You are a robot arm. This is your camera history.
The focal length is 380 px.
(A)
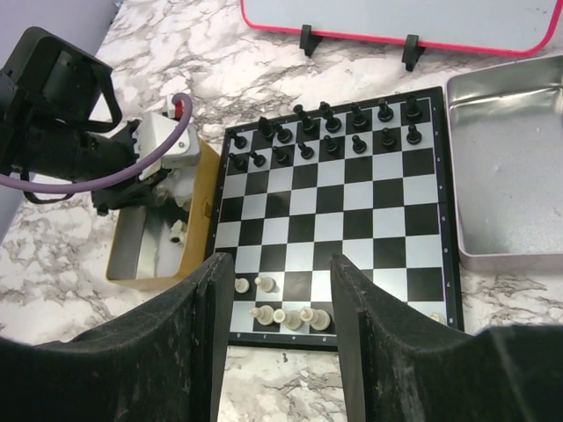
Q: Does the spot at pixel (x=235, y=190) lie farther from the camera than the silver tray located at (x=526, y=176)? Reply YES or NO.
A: YES.
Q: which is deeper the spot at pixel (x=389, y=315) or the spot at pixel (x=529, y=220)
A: The spot at pixel (x=529, y=220).
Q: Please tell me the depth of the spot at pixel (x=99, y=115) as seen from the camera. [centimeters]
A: 70.7 cm.
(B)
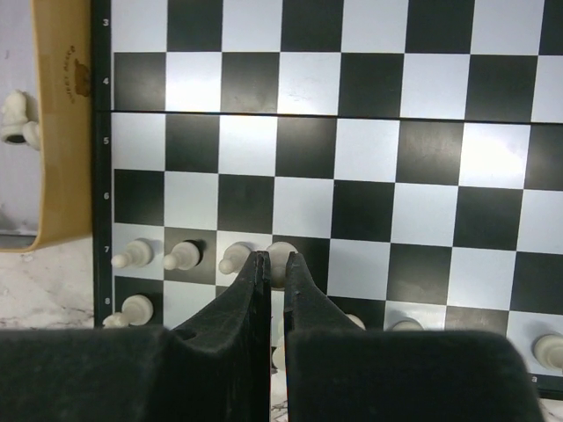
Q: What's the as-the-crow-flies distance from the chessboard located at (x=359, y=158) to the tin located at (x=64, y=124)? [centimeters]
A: 15.5 cm.
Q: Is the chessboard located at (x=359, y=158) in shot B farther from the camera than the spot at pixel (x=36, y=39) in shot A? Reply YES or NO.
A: NO.
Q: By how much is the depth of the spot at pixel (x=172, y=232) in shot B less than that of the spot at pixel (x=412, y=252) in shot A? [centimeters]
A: 13.9 cm.
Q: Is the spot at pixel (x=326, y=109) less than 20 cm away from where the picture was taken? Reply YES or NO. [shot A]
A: NO.
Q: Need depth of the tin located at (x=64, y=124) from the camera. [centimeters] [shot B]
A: 20.2 cm.
